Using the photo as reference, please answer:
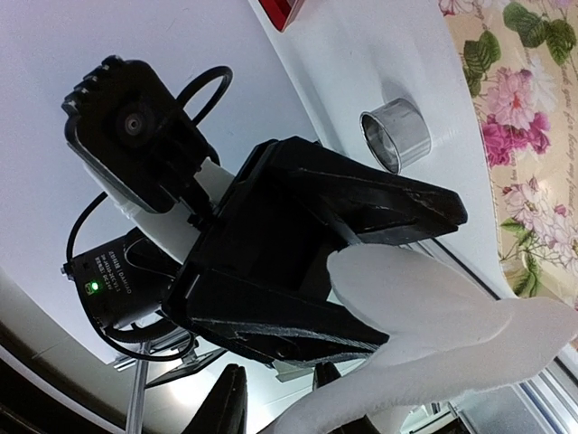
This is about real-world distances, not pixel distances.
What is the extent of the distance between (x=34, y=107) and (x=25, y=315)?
125.8 cm

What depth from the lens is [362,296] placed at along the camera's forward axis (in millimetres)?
86

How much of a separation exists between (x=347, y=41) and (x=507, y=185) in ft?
0.659

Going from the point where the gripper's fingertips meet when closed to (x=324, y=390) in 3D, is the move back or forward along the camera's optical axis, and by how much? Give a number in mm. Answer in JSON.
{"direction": "back", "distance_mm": 22}

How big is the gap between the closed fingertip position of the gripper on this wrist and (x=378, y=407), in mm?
37

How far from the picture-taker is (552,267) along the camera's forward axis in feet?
0.444

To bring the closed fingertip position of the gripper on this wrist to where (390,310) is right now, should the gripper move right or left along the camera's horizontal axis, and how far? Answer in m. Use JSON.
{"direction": "right", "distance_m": 0.028}

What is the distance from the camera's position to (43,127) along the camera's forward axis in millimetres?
540

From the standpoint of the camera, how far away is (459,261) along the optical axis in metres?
0.280

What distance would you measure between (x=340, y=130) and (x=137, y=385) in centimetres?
81.5

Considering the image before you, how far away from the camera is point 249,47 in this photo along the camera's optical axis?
573 mm

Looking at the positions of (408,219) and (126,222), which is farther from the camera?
(126,222)

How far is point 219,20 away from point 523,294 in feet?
2.138

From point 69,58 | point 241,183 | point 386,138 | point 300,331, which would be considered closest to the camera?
point 300,331

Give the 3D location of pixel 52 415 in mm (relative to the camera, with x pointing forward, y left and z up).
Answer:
(1355, 1499, -1296)

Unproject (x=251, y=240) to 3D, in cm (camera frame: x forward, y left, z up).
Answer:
(13.1, 1.3, -1.0)

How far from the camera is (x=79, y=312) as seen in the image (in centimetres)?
77.4

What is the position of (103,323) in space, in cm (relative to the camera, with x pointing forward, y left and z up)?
(15.7, 10.7, -6.3)

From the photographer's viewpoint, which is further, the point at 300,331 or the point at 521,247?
the point at 521,247

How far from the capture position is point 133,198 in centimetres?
10.6

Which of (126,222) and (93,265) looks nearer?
(93,265)

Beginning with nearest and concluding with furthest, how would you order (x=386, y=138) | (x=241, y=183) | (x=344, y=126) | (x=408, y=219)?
(x=408, y=219) < (x=241, y=183) < (x=386, y=138) < (x=344, y=126)

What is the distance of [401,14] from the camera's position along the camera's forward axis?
162mm

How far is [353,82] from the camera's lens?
30.9cm

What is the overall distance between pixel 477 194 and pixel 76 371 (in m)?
2.045

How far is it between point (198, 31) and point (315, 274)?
1.930ft

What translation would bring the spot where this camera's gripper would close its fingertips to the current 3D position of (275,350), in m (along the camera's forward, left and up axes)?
(0.032, 0.005, -0.006)
